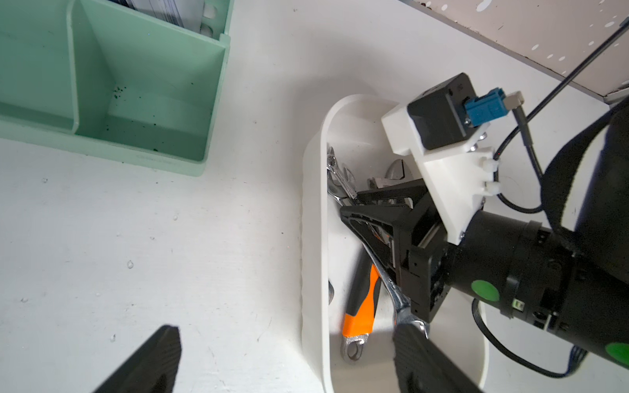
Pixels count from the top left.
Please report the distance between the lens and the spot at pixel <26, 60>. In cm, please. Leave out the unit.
16.2
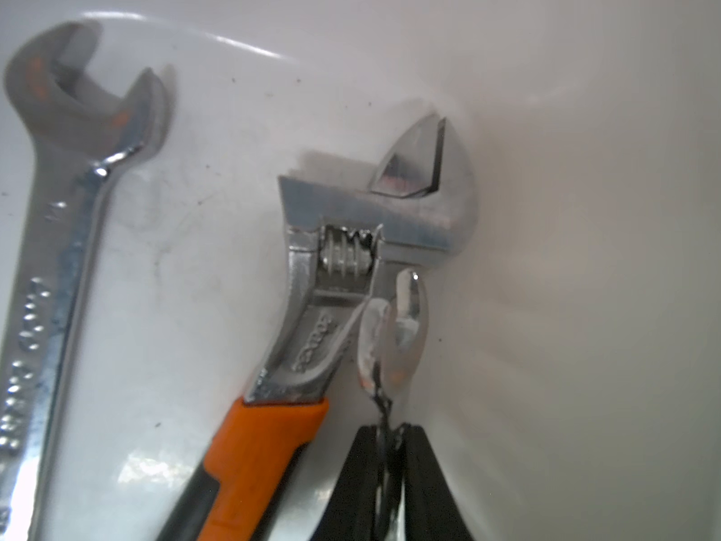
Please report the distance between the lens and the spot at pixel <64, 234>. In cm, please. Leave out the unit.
7.9
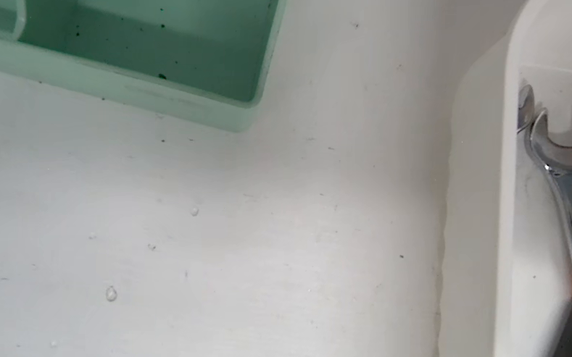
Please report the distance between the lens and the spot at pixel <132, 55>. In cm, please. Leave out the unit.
21.6
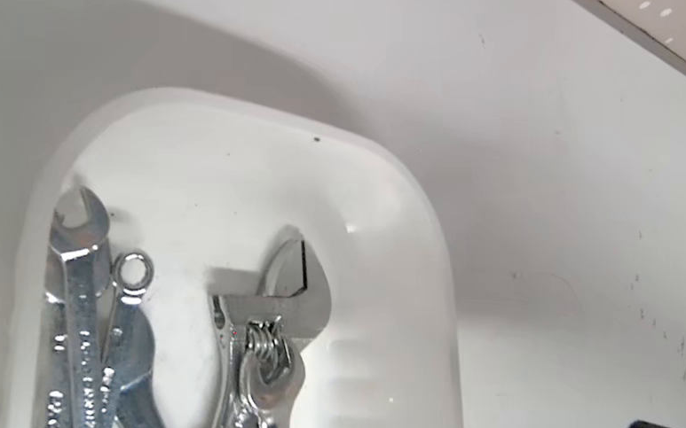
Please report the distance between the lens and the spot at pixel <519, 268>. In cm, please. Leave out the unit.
40.7
